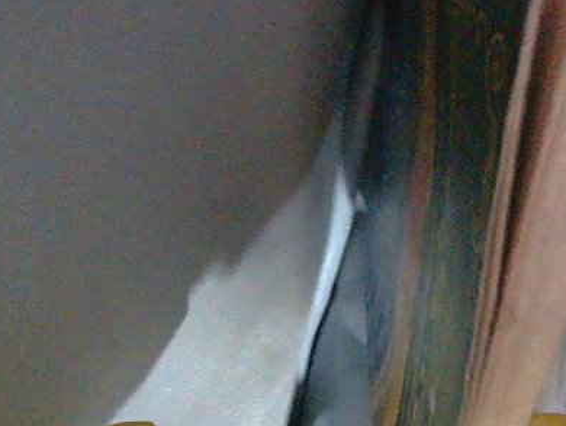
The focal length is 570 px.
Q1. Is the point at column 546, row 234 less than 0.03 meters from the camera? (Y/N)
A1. N

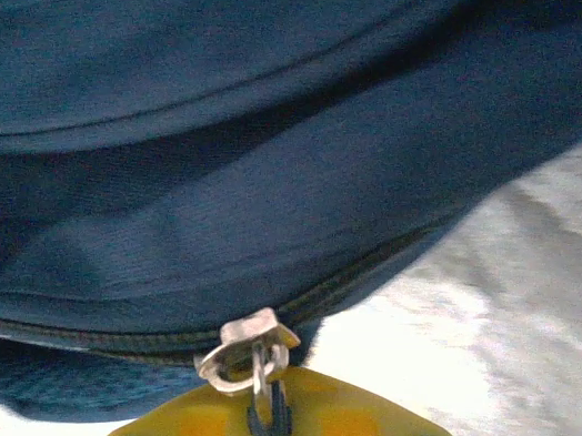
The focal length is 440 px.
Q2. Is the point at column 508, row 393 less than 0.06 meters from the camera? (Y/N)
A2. N

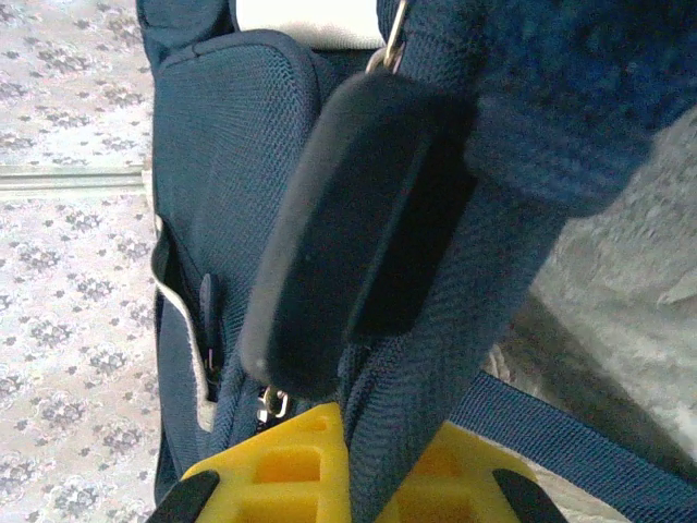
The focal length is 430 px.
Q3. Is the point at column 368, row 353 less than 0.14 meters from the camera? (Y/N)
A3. Y

